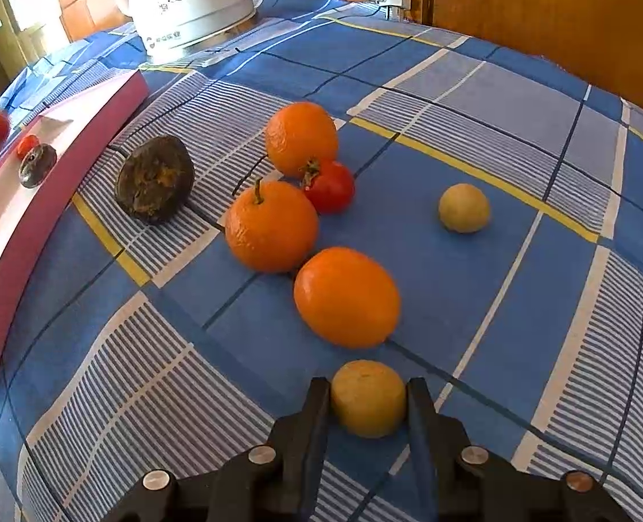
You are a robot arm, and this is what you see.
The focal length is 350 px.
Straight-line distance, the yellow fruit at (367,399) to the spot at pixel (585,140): 23 cm.
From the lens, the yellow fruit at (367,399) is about 10 cm away.
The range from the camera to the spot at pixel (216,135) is 22 cm.
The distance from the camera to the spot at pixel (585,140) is 19 cm.
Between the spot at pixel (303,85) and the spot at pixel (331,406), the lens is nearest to the spot at pixel (331,406).
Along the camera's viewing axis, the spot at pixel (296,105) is 17 cm out.
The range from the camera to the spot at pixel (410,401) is 10 cm.
